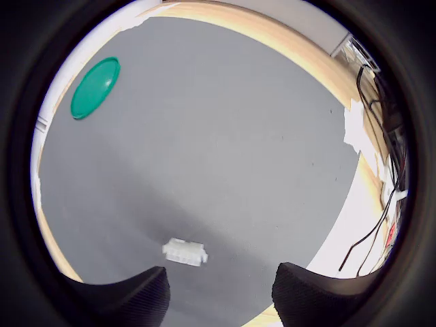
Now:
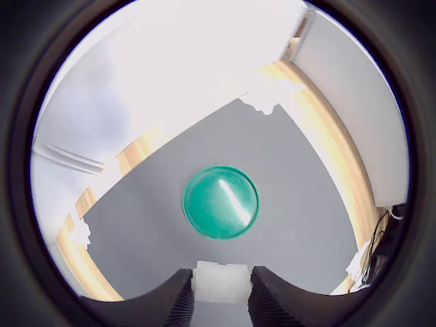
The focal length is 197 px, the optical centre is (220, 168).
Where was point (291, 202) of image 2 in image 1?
[159, 52]
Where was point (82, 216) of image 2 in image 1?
[38, 174]
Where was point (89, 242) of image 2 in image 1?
[40, 196]
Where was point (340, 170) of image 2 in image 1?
[230, 22]
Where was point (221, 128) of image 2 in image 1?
[105, 50]
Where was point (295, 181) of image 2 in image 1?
[163, 40]
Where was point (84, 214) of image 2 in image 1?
[38, 171]
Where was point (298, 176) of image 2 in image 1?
[166, 36]
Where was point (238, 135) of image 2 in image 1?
[115, 45]
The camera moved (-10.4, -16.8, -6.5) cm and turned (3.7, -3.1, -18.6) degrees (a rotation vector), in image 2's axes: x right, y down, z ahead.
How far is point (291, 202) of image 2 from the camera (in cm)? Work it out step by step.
Match in image 1: (159, 52)
Lens distortion: too large to triangulate
Depth: about 22.7 cm
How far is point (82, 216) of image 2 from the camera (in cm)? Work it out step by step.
Match in image 1: (38, 174)
Lens distortion: too large to triangulate
Depth: about 20.8 cm
